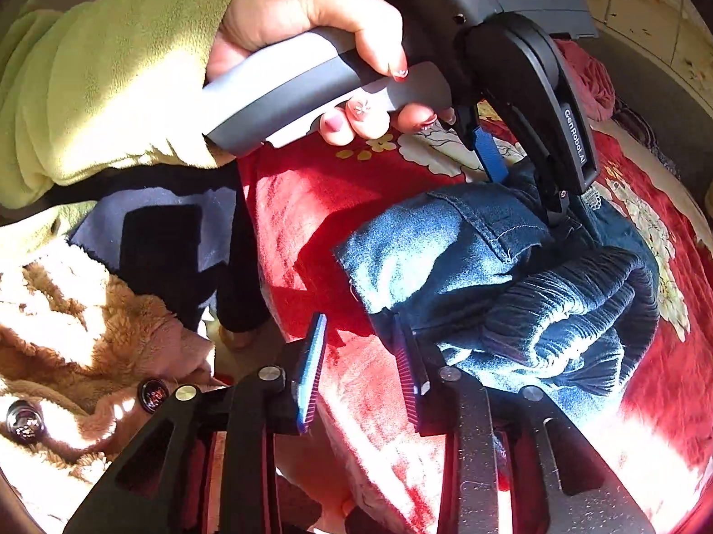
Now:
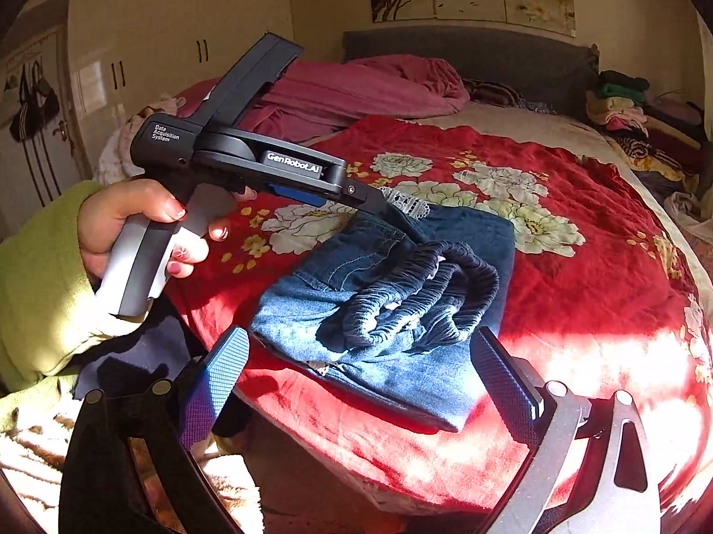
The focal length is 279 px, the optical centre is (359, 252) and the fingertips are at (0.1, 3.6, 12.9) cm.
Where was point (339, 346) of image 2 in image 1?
[468, 344]
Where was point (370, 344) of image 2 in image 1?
[526, 365]
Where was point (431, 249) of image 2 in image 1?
[623, 258]
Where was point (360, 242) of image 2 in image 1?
[529, 201]
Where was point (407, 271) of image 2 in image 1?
[589, 274]
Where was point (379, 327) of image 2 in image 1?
[545, 343]
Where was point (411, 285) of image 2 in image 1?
[593, 297]
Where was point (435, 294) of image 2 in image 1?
[609, 319]
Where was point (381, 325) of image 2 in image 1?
[547, 340]
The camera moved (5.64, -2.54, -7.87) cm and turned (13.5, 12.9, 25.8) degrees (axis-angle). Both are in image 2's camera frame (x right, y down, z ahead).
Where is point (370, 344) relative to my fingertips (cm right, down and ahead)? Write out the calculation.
In image 1: (526, 365)
Lens distortion: too large to triangulate
Depth by eye ≈ 16.3 cm
Right of the camera ≈ 0.7 cm
Down from the camera ≈ 5.6 cm
From the fingertips = (right, down, depth) − fingertips = (0.7, 5.6, 16.3) − (0.1, 3.6, 12.9) = (0.6, 2.0, 3.4) cm
Between the fingers? no
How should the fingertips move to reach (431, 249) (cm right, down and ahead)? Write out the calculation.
In image 1: (623, 258)
Lens distortion: too large to triangulate
Depth by eye ≈ 19.7 cm
Right of the camera = (x − centre x) × depth ÷ focal length = (431 − 359) × 19.7 ÷ 279 = 5.1 cm
Down from the camera = (y − centre y) × depth ÷ focal length = (249 − 252) × 19.7 ÷ 279 = -0.2 cm
From the fingertips = (right, down, depth) − fingertips = (5.1, -0.2, 19.7) − (0.1, 3.6, 12.9) = (5.0, -3.8, 6.8) cm
Between the fingers? no
